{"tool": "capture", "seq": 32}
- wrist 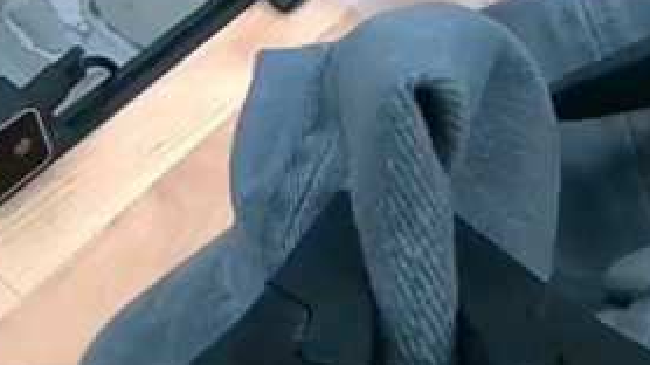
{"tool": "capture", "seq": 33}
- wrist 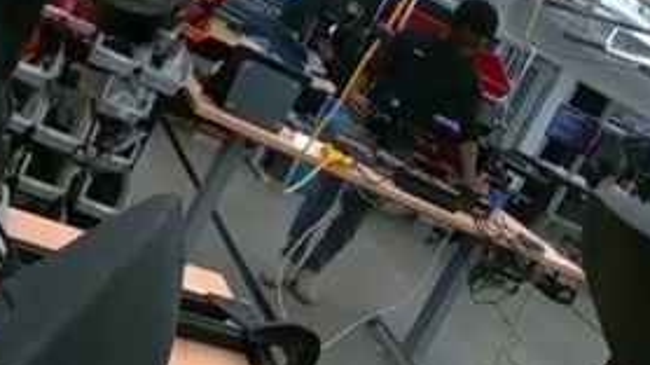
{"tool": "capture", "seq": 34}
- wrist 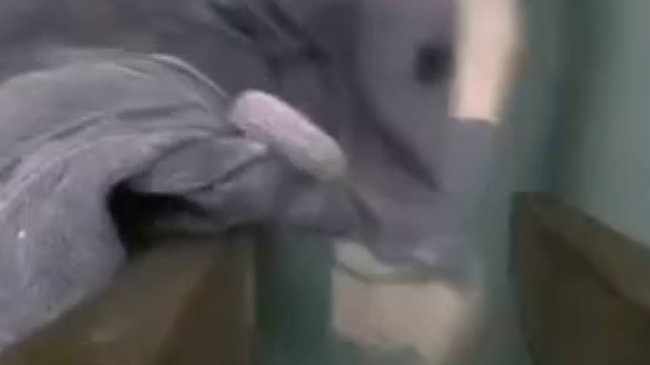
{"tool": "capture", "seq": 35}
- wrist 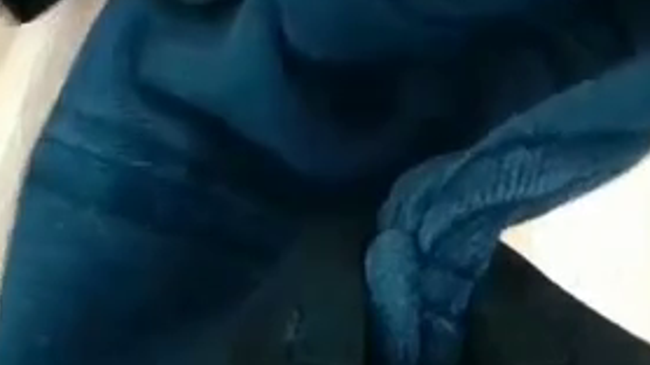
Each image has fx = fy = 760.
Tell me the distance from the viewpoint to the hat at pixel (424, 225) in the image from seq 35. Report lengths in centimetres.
8.0 centimeters or so.
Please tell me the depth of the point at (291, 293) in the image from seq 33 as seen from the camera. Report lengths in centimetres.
It's about 334.7 centimeters away.
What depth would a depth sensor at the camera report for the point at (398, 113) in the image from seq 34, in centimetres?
It's roughly 13.5 centimeters from the lens.
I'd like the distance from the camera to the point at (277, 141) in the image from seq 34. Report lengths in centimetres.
Somewhere near 11.2 centimeters.
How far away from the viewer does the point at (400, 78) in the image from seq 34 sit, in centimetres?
13.3 centimeters or so.
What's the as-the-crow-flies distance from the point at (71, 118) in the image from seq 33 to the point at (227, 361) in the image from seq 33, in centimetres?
The distance is about 158.6 centimeters.
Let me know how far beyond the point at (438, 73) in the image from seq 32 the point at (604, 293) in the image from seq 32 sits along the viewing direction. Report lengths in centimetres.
7.3 centimeters, approximately.
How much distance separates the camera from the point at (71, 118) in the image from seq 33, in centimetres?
I'd say 223.5 centimeters.
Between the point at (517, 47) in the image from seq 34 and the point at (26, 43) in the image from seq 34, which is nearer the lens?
The point at (26, 43) in the image from seq 34 is closer to the camera.
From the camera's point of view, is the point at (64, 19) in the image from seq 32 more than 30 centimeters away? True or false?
true
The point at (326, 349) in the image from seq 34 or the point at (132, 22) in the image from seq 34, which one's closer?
the point at (132, 22) in the image from seq 34
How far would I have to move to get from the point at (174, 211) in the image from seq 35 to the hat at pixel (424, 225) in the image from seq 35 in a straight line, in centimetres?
About 4.1 centimeters apart.
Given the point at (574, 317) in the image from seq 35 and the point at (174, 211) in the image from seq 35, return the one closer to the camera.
The point at (574, 317) in the image from seq 35 is closest.
